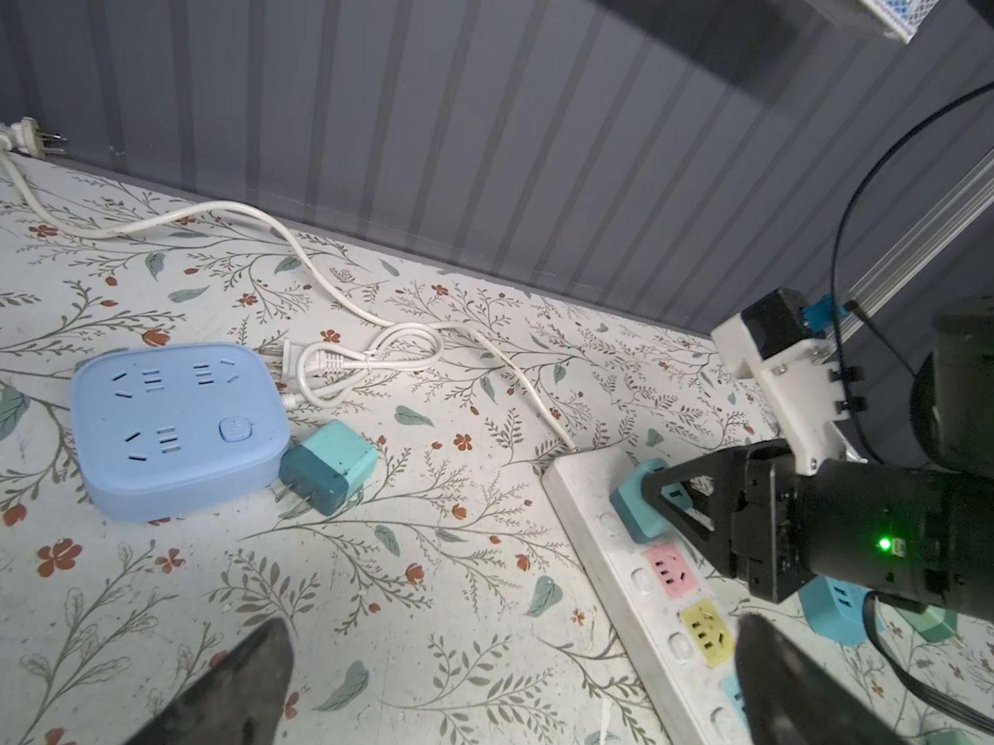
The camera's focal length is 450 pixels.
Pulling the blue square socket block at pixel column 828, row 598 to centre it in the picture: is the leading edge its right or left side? left
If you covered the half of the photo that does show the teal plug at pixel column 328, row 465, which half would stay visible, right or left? right
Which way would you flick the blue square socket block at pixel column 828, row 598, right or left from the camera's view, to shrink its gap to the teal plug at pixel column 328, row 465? left
